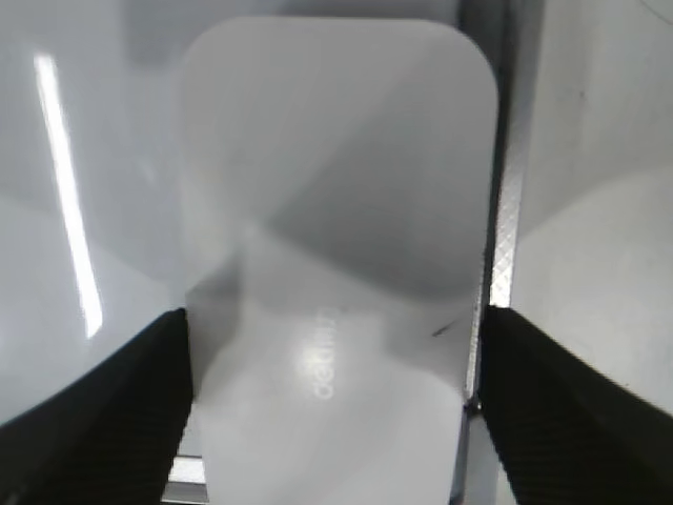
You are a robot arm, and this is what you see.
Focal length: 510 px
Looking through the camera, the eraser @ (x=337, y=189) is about 9.8 cm away.
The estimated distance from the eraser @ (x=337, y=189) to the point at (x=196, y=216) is 2.9 cm.
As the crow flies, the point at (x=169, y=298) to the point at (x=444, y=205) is 8.9 cm.
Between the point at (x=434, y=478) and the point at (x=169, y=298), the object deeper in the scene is the point at (x=169, y=298).
